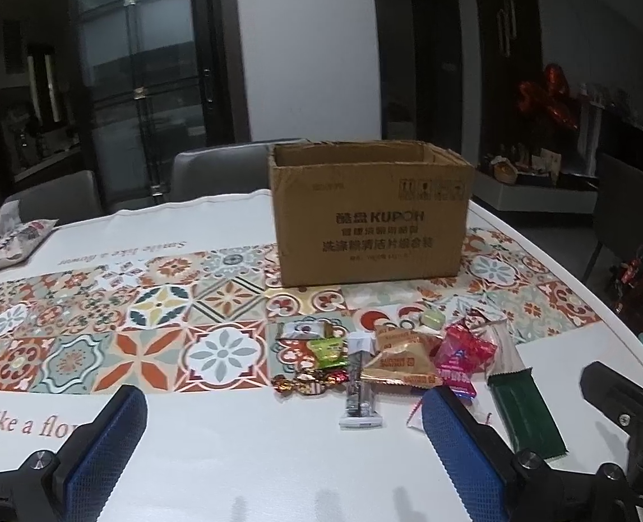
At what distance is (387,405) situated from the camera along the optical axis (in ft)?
0.860

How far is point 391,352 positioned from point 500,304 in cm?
20.1

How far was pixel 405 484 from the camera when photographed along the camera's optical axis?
0.198 metres

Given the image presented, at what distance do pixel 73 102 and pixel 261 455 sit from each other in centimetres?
179.8

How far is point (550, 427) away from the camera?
21.3 cm

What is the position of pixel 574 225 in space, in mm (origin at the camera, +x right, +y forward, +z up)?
(2296, 2488, 368)

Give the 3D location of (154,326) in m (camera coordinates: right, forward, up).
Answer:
(-0.189, 0.355, -0.073)

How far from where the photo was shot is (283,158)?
474 mm

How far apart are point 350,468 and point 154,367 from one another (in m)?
0.210

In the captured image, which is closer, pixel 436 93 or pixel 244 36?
pixel 244 36

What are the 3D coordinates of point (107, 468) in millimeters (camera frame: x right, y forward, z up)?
(-55, 65, -54)

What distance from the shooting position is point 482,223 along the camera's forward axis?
60.2cm

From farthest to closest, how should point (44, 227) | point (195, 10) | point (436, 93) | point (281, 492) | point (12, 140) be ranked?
point (436, 93) → point (12, 140) → point (195, 10) → point (44, 227) → point (281, 492)

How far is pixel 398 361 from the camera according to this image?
0.264 m

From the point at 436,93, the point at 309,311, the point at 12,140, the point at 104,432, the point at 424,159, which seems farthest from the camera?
the point at 436,93

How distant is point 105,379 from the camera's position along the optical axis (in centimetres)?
27.9

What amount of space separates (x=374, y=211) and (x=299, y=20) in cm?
129.7

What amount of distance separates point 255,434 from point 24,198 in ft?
3.323

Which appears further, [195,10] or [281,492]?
[195,10]

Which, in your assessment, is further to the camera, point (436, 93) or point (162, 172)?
point (436, 93)

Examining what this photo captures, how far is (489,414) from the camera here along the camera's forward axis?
242mm

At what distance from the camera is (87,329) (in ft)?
1.139

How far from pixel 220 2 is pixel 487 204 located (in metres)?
2.216
